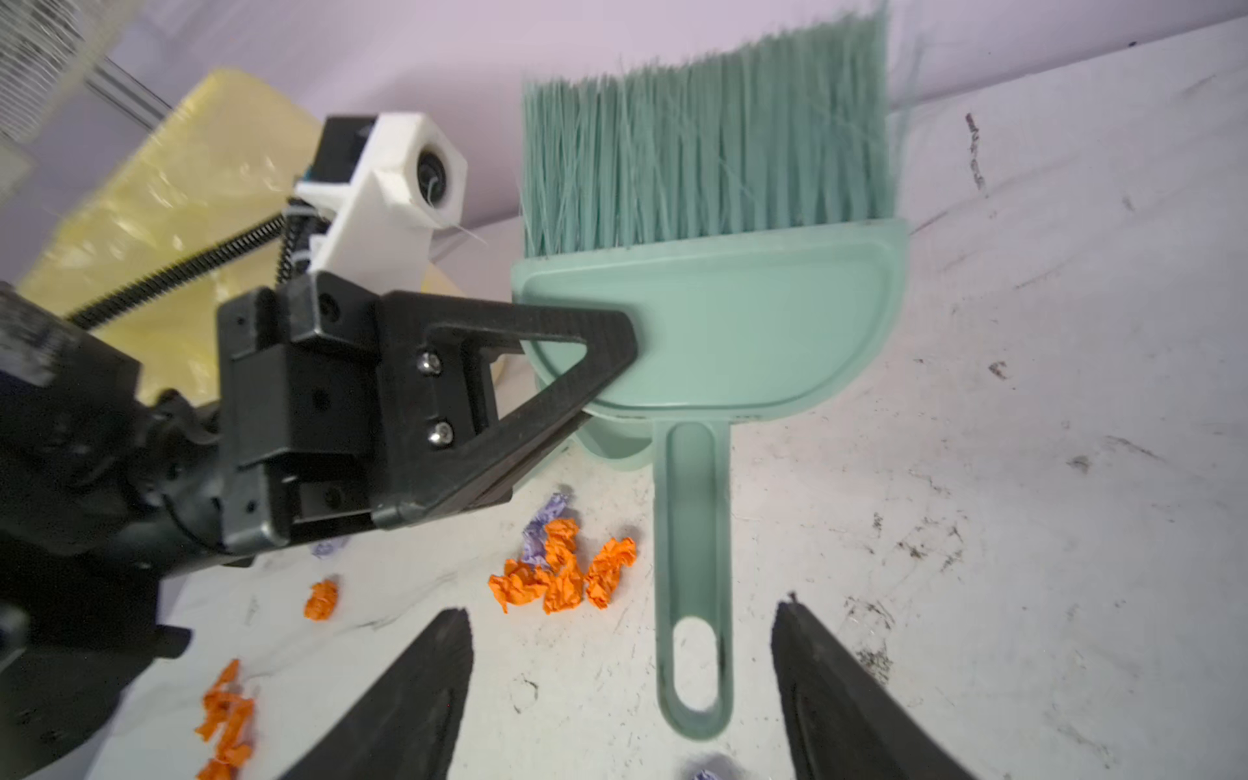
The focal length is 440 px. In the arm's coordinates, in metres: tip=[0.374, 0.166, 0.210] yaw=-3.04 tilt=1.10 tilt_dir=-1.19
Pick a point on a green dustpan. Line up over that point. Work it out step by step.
Green dustpan: pixel (764, 315)
Going straight down, the gripper lands at: (673, 637)
Error right in the image ≈ 0.044 m
Error up in the image ≈ 0.075 m
Image right, in the arm's axes = (cos(yaw), sin(yaw)) = (cos(-3.04), sin(-3.04)) = (-0.995, -0.101)
Image up, in the arm's axes = (-sin(yaw), cos(yaw)) = (0.101, -0.995)
Move = error right · image right + error up · image up = 0.044 · (-0.995, -0.101) + 0.075 · (0.101, -0.995) = (-0.036, -0.079) m
Target = tip + move = (0.374, 0.166) + (-0.036, -0.079) = (0.338, 0.087) m
Distance to move = √((-0.036)² + (-0.079)²) = 0.087 m
Already lined up (within 0.02 m)? 0.087 ≥ 0.02, so no
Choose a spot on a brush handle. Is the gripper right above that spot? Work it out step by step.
Brush handle: pixel (691, 445)
Going straight down, the gripper lands at: (673, 637)
Error right in the image ≈ 0.015 m
Error up in the image ≈ 0.046 m
Image right, in the arm's axes = (cos(yaw), sin(yaw)) = (cos(-3.04), sin(-3.04)) = (-0.995, -0.101)
Image up, in the arm's axes = (-sin(yaw), cos(yaw)) = (0.101, -0.995)
Move = error right · image right + error up · image up = 0.015 · (-0.995, -0.101) + 0.046 · (0.101, -0.995) = (-0.010, -0.047) m
Target = tip + move = (0.374, 0.166) + (-0.010, -0.047) = (0.364, 0.119) m
Distance to move = √((-0.010)² + (-0.047)²) = 0.048 m
Lined up (within 0.02 m)? 0.048 ≥ 0.02, so no
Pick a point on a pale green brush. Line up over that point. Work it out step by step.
Pale green brush: pixel (699, 174)
Going straight down, the gripper lands at: (673, 637)
Error right in the image ≈ 0.035 m
Error up in the image ≈ 0.115 m
Image right, in the arm's axes = (cos(yaw), sin(yaw)) = (cos(-3.04), sin(-3.04)) = (-0.995, -0.101)
Image up, in the arm's axes = (-sin(yaw), cos(yaw)) = (0.101, -0.995)
Move = error right · image right + error up · image up = 0.035 · (-0.995, -0.101) + 0.115 · (0.101, -0.995) = (-0.023, -0.118) m
Target = tip + move = (0.374, 0.166) + (-0.023, -0.118) = (0.351, 0.048) m
Distance to move = √((-0.023)² + (-0.118)²) = 0.120 m
Already lined up (within 0.02 m)? 0.120 ≥ 0.02, so no
